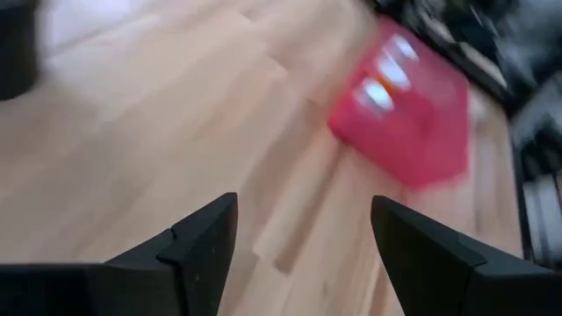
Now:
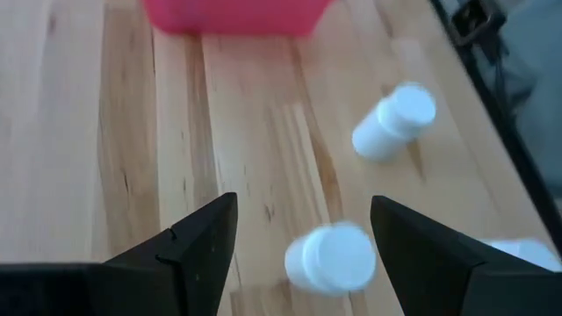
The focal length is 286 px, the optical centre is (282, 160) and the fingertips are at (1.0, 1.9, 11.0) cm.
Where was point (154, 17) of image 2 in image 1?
[331, 117]
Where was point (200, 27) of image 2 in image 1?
[354, 141]
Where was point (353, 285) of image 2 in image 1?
out of view
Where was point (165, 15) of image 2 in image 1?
[339, 120]
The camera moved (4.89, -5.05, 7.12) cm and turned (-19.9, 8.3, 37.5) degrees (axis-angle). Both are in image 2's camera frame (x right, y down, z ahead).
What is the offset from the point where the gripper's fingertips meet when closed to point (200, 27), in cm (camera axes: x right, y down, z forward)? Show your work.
In image 1: (354, 141)
Lens distortion: small
Without the rotation = (354, 141) rotated by (19.9, -8.3, -37.5) degrees = (257, 12)
Disparity in x = 257 - 200 = 57 px
Pixels from centre = 257 - 282 = -25 px
Depth = (focal length * move right - pixels from centre * move ahead) / disparity = (286 * 4.89 - (-25) * 7.12) / 57 = (1398.54 - (-178)) / 57 = 1576.54 / 57 = 27.7 cm
Right of the camera ~ -8.1 cm
Down from the camera ~ -13.0 cm
From the fingertips = (right, down, depth) - fingertips = (-8.1, -13.0, 27.7) - (1.0, 1.9, 11.0) = (-9.1, -14.9, 16.7) cm
Is that point where the fingertips would close? no
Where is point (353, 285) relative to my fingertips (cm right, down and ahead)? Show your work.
In image 1: out of view, so can't triangulate
Depth ~ 15.5 cm
Right of the camera = (x - centre x) * depth / focal length = (353 - 282) * 15.5 / 286 = 3.8 cm
Down from the camera = (y - centre y) * depth / focal length = (285 - 160) * 15.5 / 286 = 6.8 cm
From the fingertips = (right, down, depth) - fingertips = (3.8, 6.8, 15.5) - (1.0, 1.9, 11.0) = (2.8, 4.9, 4.5) cm
Is that point where the fingertips would close? no
